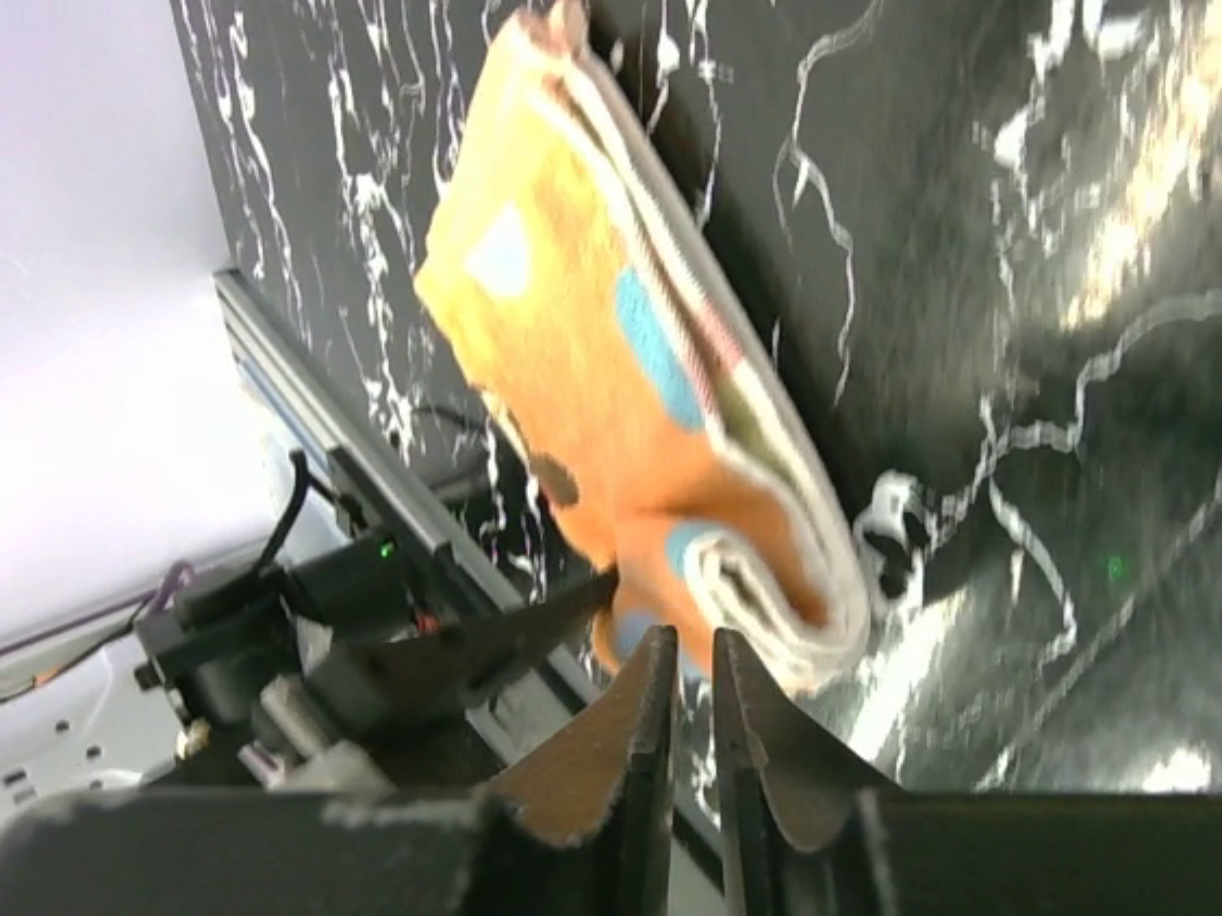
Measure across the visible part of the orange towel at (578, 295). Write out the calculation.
Real size ≈ 17.9 cm
Edge pixels: (477, 89), (746, 634)
Size in pixels = sqrt((746 - 477)^2 + (634 - 89)^2) = 608 px
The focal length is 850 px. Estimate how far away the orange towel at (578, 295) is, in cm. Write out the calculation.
Distance from the camera = focal length * real size / size in pixels = 850 * 17.9 / 608 = 25.0 cm
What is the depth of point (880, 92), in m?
0.169
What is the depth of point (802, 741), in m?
0.092
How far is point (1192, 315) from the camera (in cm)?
14.2
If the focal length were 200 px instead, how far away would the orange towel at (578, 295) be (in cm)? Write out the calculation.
Distance from the camera = focal length * real size / size in pixels = 200 * 17.9 / 608 = 5.9 cm
